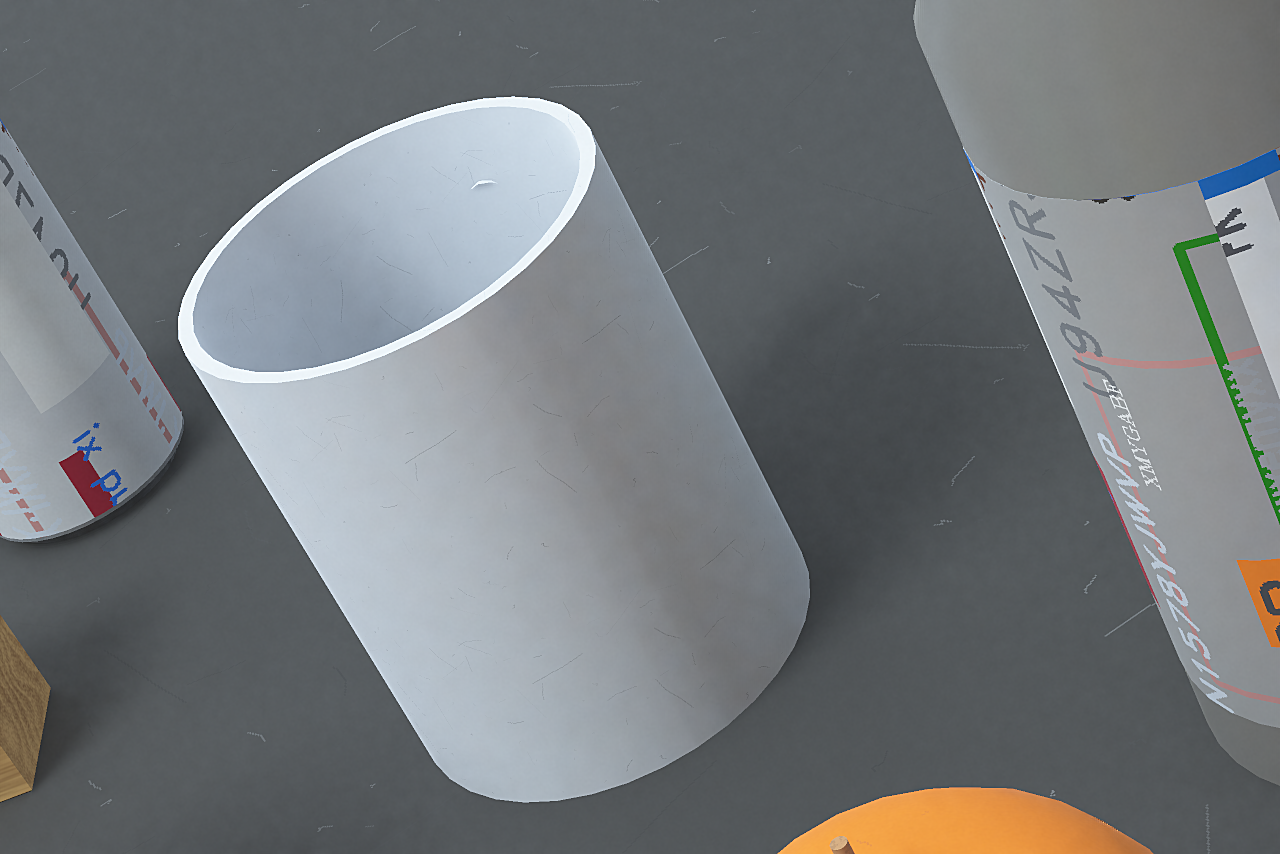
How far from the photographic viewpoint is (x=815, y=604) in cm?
59.9

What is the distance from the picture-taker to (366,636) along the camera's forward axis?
581mm

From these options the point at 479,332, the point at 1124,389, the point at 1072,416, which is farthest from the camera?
the point at 1072,416

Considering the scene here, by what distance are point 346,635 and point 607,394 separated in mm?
132

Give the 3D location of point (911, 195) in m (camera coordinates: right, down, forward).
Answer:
(0.061, -0.052, 0.702)

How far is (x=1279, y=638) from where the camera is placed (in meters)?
0.484

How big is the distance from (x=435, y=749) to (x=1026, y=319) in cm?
15.3

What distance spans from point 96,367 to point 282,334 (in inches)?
5.37

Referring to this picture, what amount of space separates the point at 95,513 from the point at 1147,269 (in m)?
0.348

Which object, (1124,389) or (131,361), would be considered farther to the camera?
(131,361)

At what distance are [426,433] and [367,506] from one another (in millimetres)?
21

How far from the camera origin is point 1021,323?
2.117ft

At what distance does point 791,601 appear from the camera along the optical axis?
59.2cm

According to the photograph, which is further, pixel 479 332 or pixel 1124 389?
pixel 479 332

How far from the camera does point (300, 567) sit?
2.247 ft

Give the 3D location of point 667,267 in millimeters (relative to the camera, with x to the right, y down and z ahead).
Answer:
(6, -37, 722)

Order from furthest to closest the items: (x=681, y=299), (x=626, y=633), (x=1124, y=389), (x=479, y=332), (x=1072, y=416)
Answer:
1. (x=681, y=299)
2. (x=1072, y=416)
3. (x=626, y=633)
4. (x=479, y=332)
5. (x=1124, y=389)

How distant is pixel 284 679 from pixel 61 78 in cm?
36.1

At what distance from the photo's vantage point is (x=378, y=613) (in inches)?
22.38

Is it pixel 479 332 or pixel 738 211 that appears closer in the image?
pixel 479 332

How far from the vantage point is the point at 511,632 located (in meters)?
0.560

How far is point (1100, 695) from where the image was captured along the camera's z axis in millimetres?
546

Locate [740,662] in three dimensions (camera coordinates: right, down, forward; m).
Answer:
(0.019, 0.044, 0.580)
